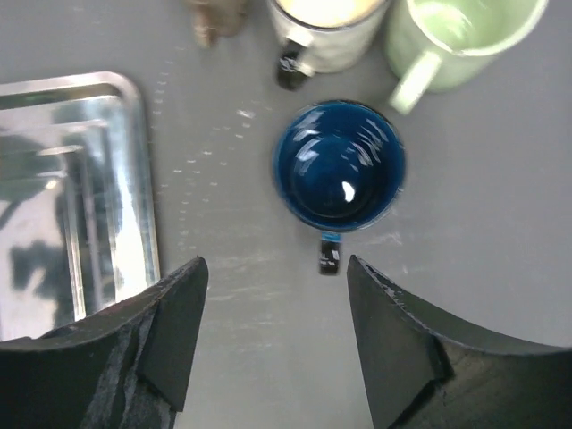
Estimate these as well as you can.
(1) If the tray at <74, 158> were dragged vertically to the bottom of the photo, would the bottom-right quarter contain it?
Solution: No.
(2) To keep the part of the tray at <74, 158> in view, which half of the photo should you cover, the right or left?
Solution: Right.
